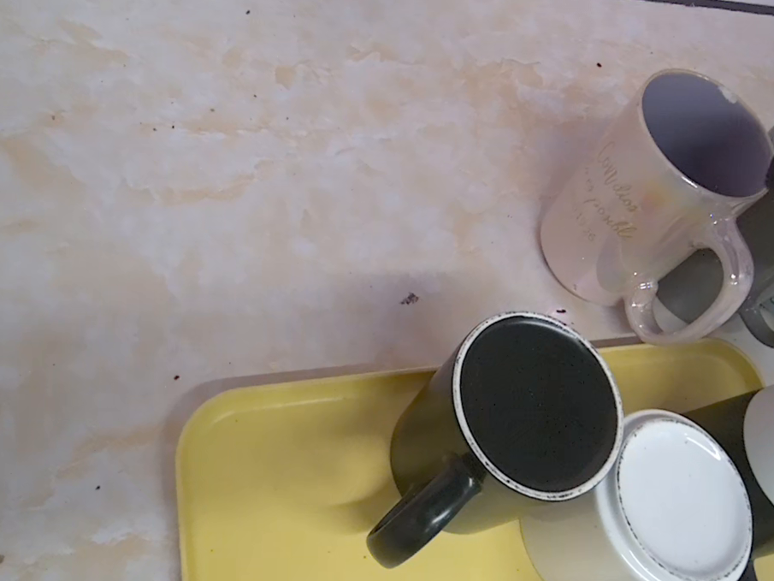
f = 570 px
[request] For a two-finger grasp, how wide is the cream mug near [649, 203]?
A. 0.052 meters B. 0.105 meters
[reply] B
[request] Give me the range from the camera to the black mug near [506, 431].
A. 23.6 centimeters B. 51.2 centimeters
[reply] A
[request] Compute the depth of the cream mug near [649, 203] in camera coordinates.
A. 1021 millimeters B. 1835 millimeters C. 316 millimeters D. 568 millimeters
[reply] C
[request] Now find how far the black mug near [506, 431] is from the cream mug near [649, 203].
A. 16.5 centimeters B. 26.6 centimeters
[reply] A
